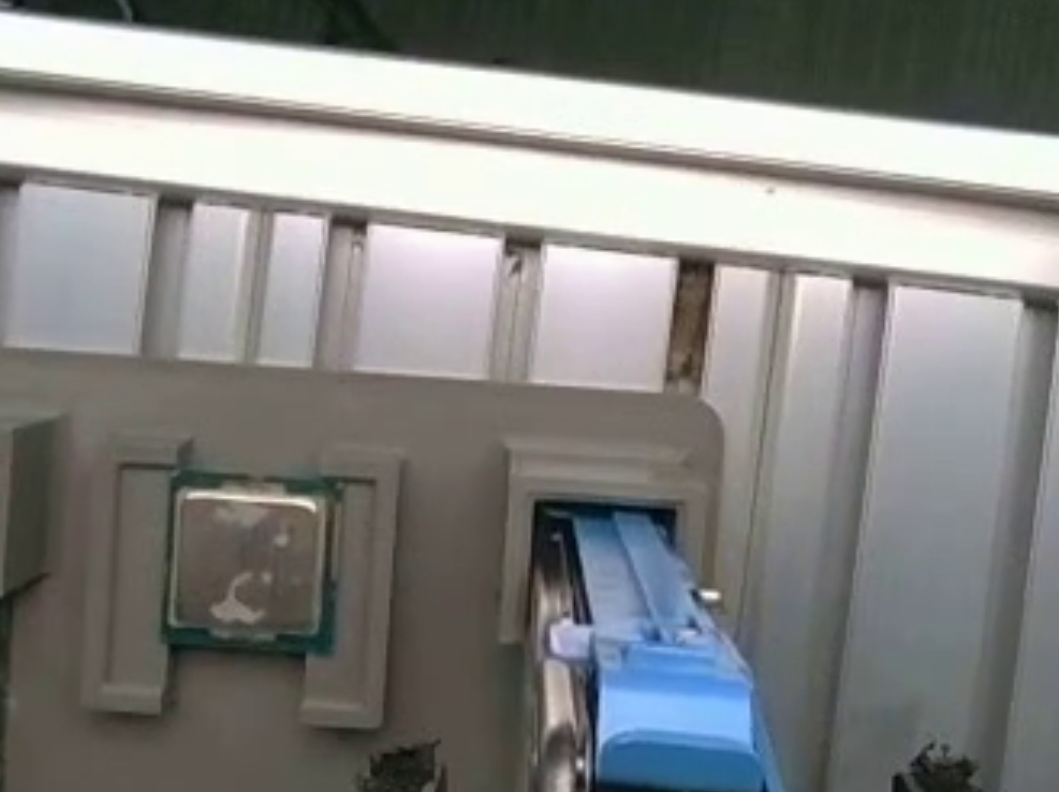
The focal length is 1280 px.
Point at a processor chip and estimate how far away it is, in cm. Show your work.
Position in the image: (246, 581)
Opposite edges: (245, 646), (254, 482)
Span in pixels = sqrt((254 - 245)**2 + (646 - 482)**2) = 164 px
Actual span ~ 3.5 cm
Distance = focal length * actual span / span in pixels = 1280 * 3.5 / 164 = 27.3 cm
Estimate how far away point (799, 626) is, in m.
0.291
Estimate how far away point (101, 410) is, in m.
0.280
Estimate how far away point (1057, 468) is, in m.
0.292
